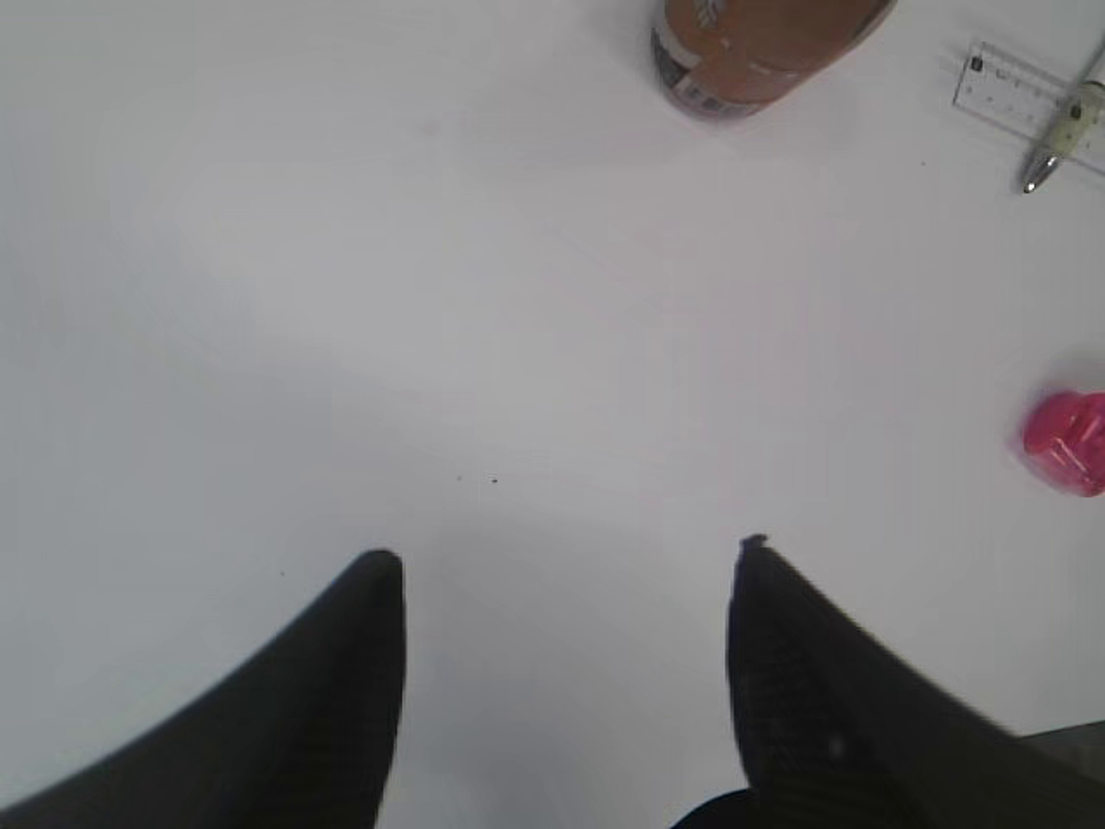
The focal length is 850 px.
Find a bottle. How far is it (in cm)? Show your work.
Location: (1064, 432)
Edge pixels: (1064, 392), (1064, 489)
Apparent span = 489 - 392 = 97 px
Actual span ≈ 4.0 cm
Depth = focal length * actual span / apparent span = 850 * 4.0 / 97 = 35.1 cm
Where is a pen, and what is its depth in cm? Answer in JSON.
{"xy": [1079, 111], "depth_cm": 35.0}
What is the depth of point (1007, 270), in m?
0.36
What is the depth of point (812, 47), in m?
0.25
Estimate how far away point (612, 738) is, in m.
0.33
